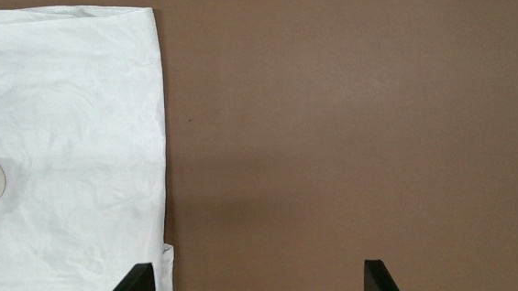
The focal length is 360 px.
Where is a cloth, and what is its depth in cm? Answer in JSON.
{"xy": [76, 116], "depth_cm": 60.9}
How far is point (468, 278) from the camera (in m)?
0.63
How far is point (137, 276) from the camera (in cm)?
13.4
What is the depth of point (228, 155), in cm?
62.0
